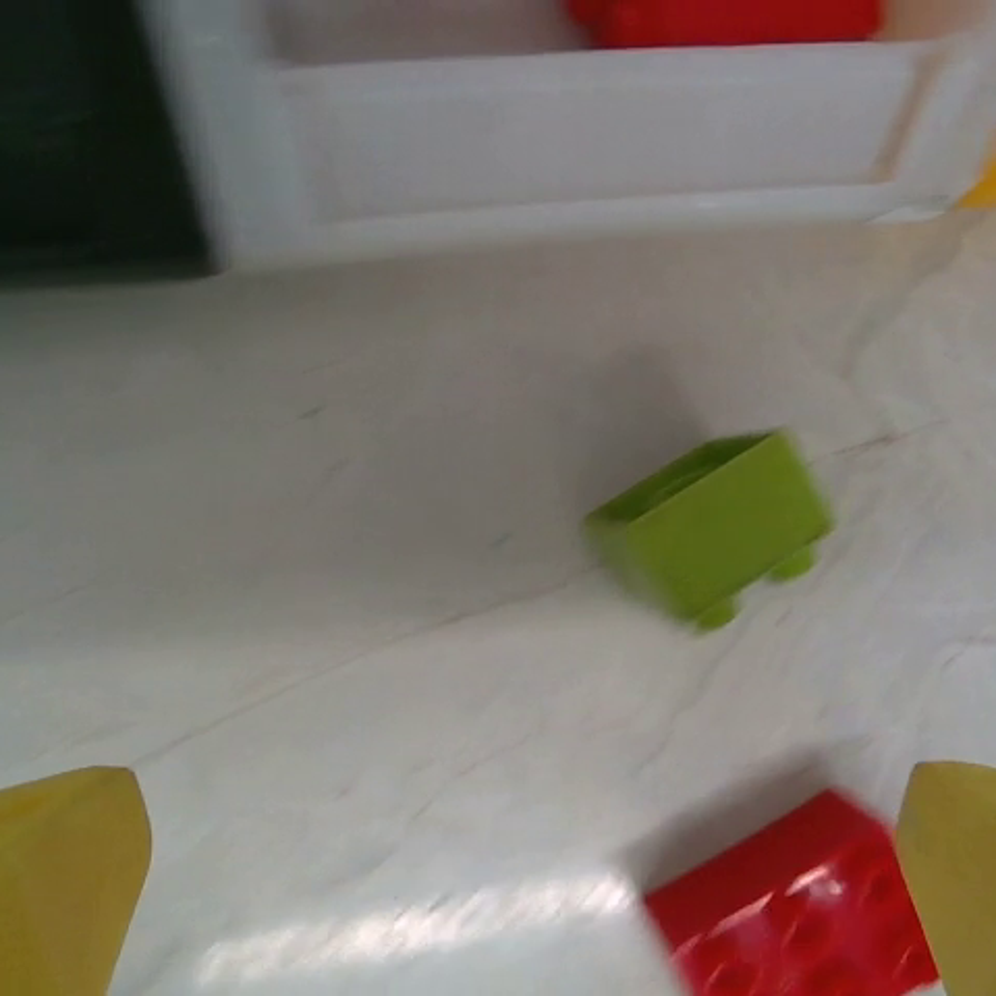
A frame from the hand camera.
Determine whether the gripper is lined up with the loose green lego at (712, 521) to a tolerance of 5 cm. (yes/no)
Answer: yes
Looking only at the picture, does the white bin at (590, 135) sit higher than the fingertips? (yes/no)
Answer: yes
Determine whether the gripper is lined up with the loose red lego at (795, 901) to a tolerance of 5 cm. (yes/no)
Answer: no
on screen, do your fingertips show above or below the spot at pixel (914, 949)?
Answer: above
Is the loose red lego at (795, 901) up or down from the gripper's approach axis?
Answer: down
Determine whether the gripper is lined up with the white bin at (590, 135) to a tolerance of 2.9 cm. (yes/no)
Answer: no
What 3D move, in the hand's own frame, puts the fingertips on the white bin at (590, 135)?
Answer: 1.0 cm to the right, 6.8 cm up, 6.0 cm forward
